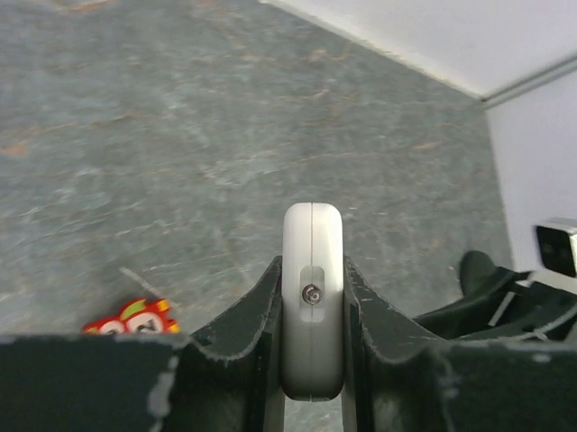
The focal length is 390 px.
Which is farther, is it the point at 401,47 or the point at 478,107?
the point at 478,107

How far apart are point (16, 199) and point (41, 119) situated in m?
0.08

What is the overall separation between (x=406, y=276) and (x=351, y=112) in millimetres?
268

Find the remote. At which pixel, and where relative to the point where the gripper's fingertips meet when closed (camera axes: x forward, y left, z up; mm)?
(312, 270), offset (-41, 3, 4)

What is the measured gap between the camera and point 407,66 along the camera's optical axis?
0.71 metres

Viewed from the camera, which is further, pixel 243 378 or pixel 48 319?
pixel 48 319

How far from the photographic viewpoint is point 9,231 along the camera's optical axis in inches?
13.07

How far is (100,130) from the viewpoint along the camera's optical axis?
387 millimetres

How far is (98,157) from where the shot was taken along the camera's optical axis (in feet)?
1.25

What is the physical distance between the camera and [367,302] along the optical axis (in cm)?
10.0

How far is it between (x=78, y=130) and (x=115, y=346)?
1.297 feet

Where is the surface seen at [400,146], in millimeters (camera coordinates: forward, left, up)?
(646, -192, 119)

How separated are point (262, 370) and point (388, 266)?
0.51 m

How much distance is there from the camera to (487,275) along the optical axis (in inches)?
26.87

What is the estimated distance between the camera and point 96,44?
1.323 feet

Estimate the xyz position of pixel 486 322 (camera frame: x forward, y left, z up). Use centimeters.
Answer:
(31.0, -16.5, -8.9)

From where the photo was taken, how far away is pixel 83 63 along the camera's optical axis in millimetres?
392

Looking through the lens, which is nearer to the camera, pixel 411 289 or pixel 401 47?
pixel 411 289
